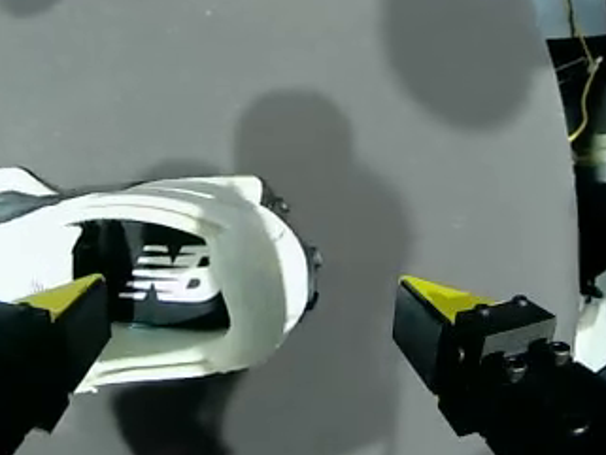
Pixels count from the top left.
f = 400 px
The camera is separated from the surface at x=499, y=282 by eleven inches.
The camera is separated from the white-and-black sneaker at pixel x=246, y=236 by five inches.
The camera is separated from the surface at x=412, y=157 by ten inches.
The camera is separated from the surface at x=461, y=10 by nine inches.
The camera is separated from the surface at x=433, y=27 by nine inches.
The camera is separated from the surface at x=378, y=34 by nine inches.
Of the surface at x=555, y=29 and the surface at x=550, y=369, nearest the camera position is the surface at x=550, y=369.
